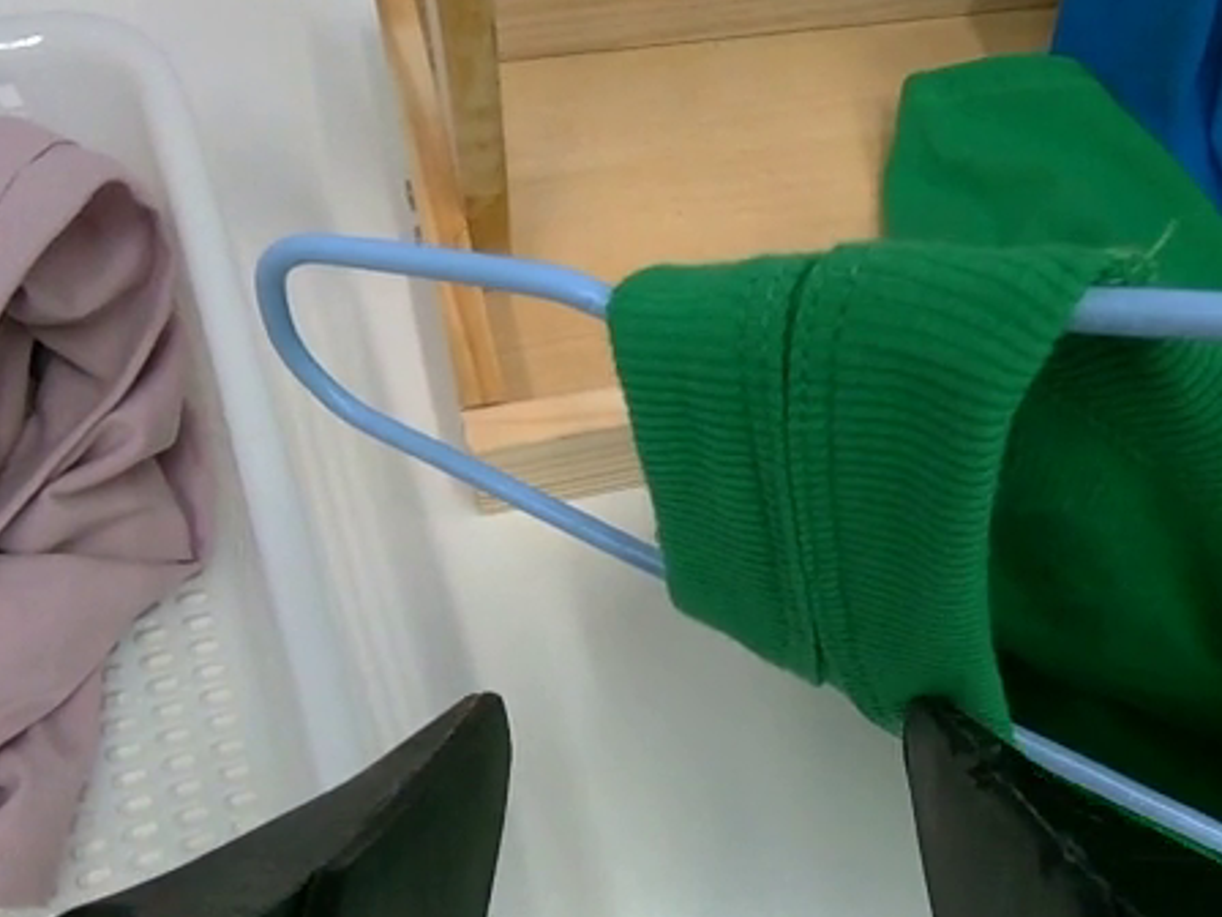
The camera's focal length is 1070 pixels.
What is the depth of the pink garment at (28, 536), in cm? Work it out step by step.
True size ≈ 23.5 cm
Opposite edges: (28, 124), (28, 904)
Size in pixels = 904 - 124 = 780 px
Depth = focal length × true size / size in pixels = 1070 × 23.5 / 780 = 32.2 cm
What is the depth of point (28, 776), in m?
0.32
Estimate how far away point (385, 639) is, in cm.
38.1
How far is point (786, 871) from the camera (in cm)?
36.7
